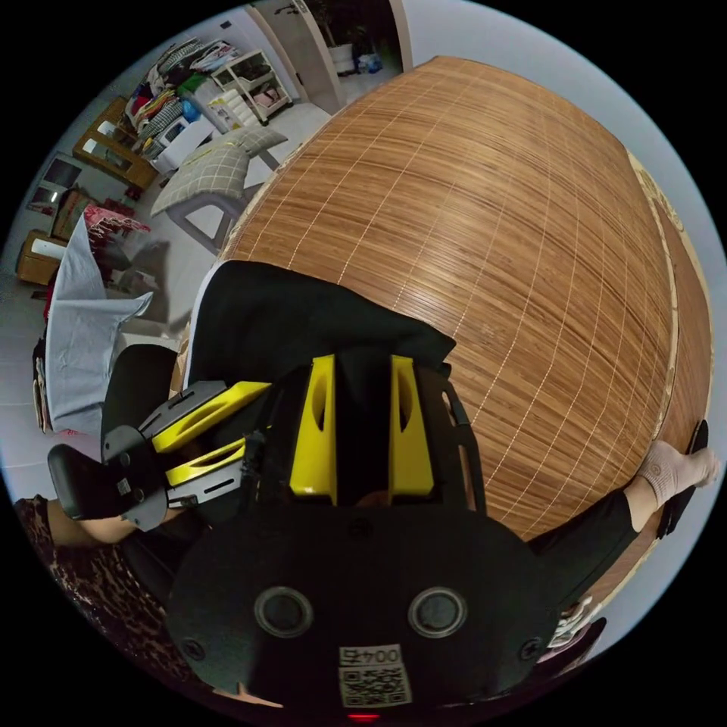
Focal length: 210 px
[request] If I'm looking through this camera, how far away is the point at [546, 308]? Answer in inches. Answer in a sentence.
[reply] From where the picture was taken, the point at [546, 308] is about 8.4 in away.
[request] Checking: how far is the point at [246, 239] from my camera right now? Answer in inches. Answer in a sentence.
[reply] The photo places the point at [246, 239] at a depth of 11.1 in.
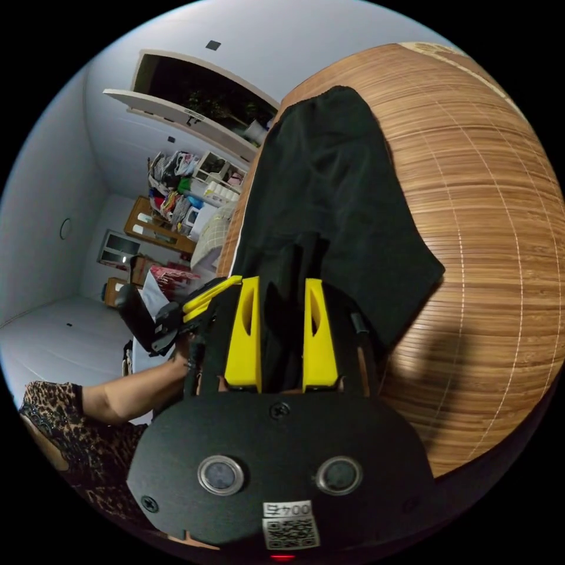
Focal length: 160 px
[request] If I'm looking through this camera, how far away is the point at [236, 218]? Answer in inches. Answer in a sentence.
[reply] From where the picture was taken, the point at [236, 218] is about 20.5 in away.
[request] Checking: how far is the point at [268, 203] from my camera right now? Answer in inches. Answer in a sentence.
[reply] The photo places the point at [268, 203] at a depth of 12.9 in.
